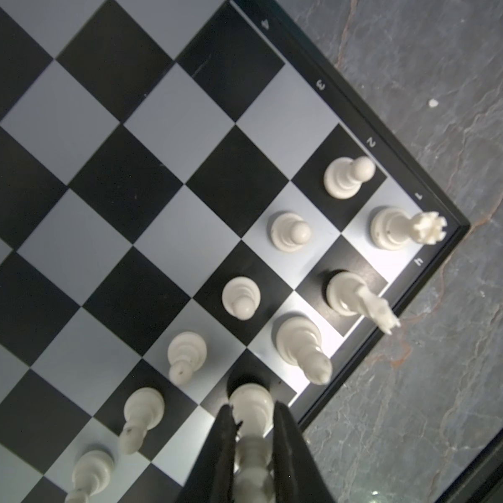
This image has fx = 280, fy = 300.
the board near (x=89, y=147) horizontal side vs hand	left
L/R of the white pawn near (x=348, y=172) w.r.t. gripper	right
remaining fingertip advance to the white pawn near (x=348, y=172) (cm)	5
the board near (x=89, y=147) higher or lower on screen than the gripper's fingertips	higher
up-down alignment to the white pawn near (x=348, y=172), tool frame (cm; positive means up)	+7
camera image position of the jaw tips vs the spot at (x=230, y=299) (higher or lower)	lower
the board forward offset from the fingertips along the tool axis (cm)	6
